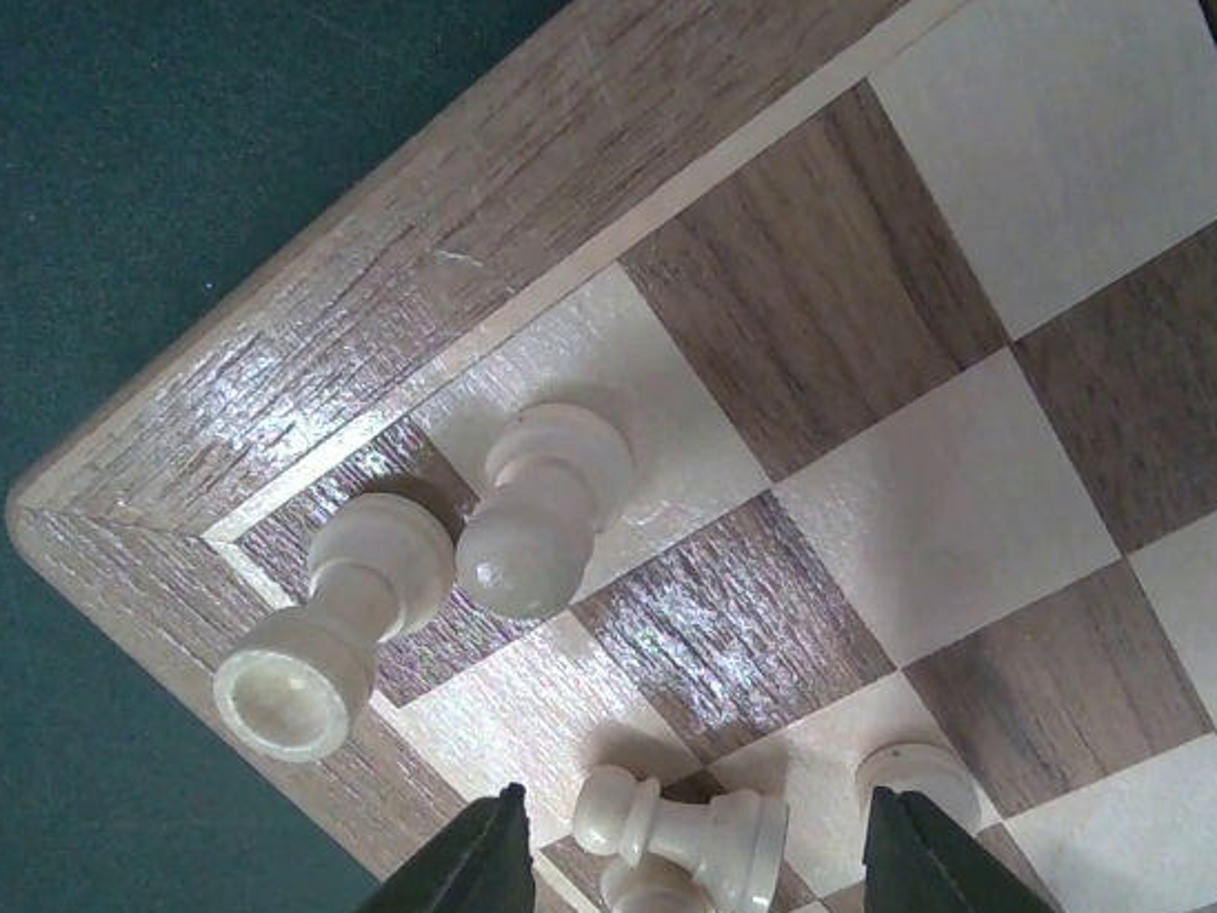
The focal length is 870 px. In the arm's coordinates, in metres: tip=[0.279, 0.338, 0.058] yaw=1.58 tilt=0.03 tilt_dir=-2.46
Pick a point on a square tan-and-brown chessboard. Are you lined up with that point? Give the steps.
Square tan-and-brown chessboard: at (927, 287)
Spot straight below the gripper: (699, 715)
Error right in the image: about 0.024 m
Error up in the image: about 0.056 m
Image right, in the arm's axes = (cos(yaw), sin(yaw)) = (cos(1.58), sin(1.58)) = (-0.009, 1.000)
Image up, in the arm's axes = (-sin(yaw), cos(yaw)) = (-1.000, -0.009)
Move = error right * image right + error up * image up = 0.024 * (-0.009, 1.000) + 0.056 * (-1.000, -0.009) = (-0.056, 0.023) m
Target = tip + move = (0.279, 0.338) + (-0.056, 0.023) = (0.223, 0.361) m
Length of the move = sqrt((-0.056)^2 + 0.023^2) = 0.061 m
Lined up (within 0.02 m)? 0.061 >= 0.02, so no
